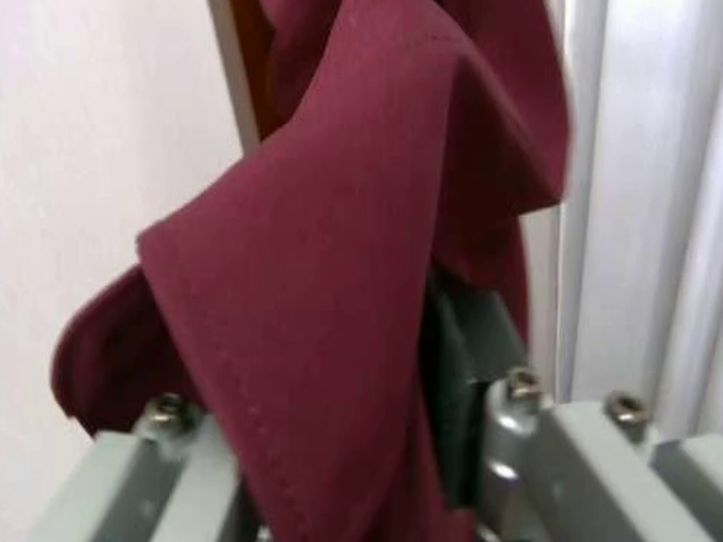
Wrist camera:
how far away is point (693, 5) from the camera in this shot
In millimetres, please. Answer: 402 millimetres
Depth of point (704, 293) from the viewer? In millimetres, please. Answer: 453 millimetres
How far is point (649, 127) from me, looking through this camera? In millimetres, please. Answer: 457 millimetres
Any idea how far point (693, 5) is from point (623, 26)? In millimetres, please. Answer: 58 millimetres
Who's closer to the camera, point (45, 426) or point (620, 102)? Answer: point (45, 426)
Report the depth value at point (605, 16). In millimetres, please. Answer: 464 millimetres
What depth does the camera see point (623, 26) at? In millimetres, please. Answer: 453 millimetres
